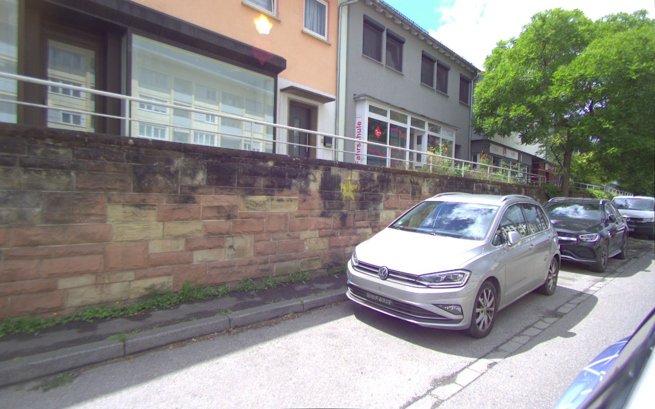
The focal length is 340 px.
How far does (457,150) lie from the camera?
17.6 metres

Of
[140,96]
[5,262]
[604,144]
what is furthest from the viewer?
[604,144]

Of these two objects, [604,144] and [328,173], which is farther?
[604,144]

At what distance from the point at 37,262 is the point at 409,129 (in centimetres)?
1219

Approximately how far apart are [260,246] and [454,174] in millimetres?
5429

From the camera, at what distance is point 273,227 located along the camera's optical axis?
4.95m

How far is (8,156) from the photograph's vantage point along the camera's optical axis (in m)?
3.04

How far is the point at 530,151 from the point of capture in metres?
22.5

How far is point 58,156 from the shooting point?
3284 mm

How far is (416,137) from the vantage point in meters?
18.0

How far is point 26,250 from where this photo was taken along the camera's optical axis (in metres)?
3.16

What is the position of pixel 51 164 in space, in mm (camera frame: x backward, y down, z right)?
(-3247, -332, -2609)

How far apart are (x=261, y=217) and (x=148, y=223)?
1447 millimetres

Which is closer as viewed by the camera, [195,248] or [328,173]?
[195,248]

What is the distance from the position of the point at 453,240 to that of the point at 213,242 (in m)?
3.00

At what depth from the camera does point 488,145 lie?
1814cm

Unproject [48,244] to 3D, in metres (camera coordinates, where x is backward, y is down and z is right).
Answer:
(-3.30, 0.41, -2.68)

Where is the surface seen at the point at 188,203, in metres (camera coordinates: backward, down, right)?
(-4.12, 0.03, -1.64)

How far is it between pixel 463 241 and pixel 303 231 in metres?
2.37

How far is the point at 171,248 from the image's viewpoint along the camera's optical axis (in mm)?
4026

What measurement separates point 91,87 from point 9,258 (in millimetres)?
1783

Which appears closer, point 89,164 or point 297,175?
point 89,164

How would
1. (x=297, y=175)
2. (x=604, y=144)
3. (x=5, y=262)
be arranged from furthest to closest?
1. (x=604, y=144)
2. (x=297, y=175)
3. (x=5, y=262)
